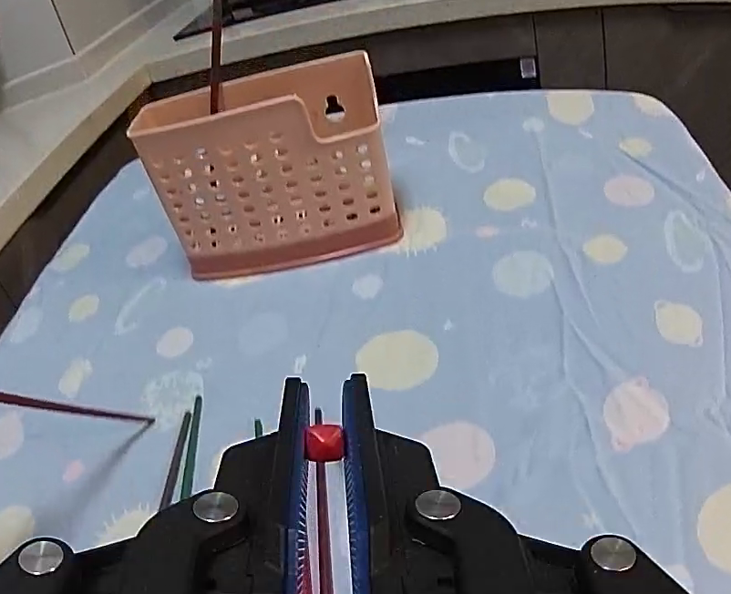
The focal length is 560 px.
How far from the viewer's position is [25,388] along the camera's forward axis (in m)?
0.412

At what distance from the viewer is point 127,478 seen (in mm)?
334

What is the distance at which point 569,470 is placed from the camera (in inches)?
11.24

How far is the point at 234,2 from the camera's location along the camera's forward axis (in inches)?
40.37

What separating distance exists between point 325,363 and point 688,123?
878mm

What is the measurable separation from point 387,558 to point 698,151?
21.21 inches

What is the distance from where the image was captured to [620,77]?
0.846 metres

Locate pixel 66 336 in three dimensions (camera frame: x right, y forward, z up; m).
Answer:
(-0.263, 0.451, -0.039)

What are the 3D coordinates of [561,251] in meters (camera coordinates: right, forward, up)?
(0.149, 0.410, 0.032)

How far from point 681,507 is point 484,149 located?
385 mm

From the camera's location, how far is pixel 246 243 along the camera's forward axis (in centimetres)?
44.8

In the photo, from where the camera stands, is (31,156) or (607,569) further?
(31,156)

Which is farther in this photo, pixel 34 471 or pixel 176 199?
pixel 176 199

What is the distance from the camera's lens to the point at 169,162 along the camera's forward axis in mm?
395

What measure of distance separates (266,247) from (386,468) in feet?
1.223

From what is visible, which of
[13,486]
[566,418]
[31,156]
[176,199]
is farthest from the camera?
[31,156]

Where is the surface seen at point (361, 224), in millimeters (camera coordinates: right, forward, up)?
(-3, 447, 57)

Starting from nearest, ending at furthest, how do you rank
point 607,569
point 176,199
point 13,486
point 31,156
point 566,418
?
1. point 607,569
2. point 566,418
3. point 13,486
4. point 176,199
5. point 31,156

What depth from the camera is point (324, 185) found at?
1.367 ft

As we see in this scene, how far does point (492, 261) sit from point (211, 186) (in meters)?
0.219

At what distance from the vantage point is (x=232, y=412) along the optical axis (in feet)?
1.188

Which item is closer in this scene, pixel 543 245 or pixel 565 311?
pixel 565 311

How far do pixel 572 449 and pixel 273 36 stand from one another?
31.39 inches
